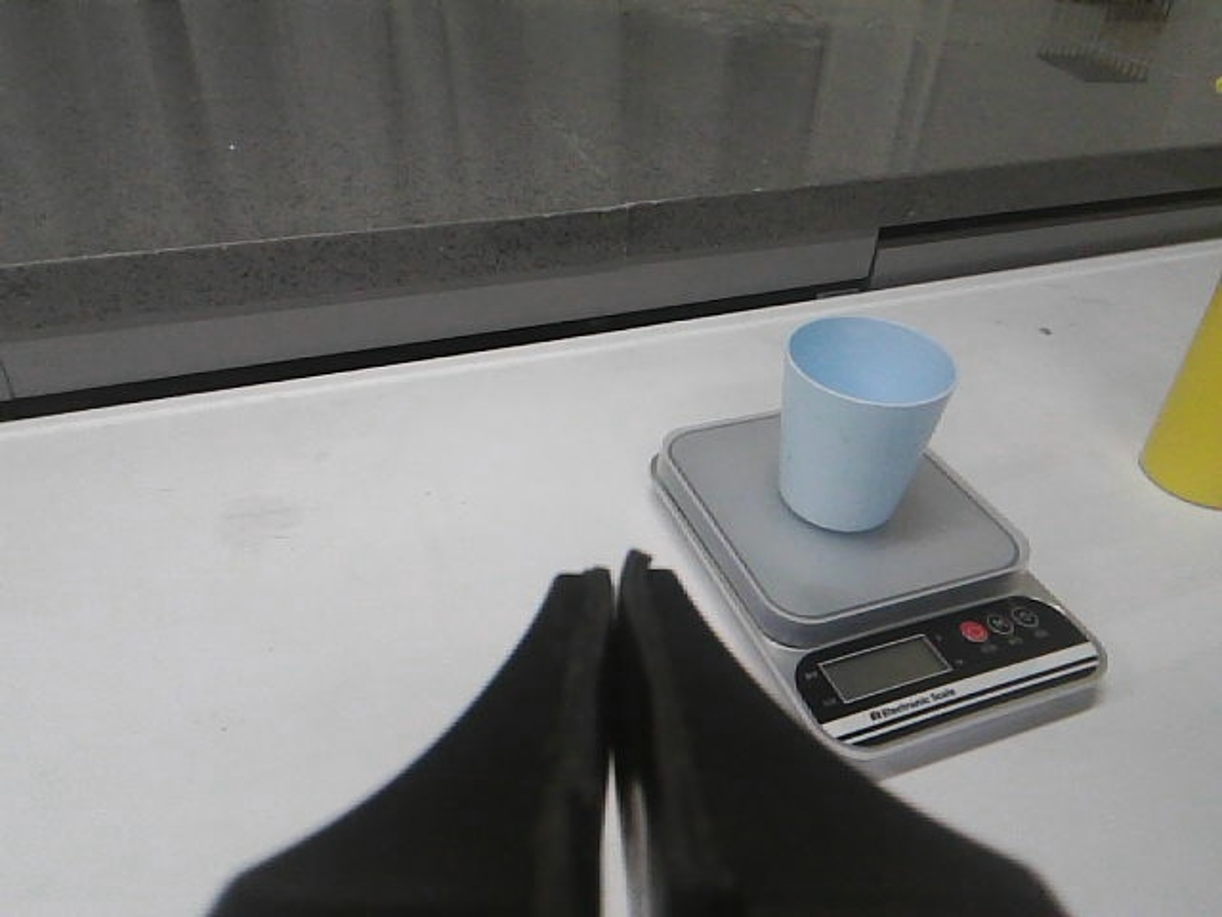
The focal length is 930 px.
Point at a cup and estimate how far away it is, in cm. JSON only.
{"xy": [867, 381], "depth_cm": 45.9}
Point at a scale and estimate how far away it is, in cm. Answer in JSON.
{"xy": [909, 639], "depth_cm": 41.6}
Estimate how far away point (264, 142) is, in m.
0.663
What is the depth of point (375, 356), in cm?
61.8
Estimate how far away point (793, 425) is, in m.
0.427
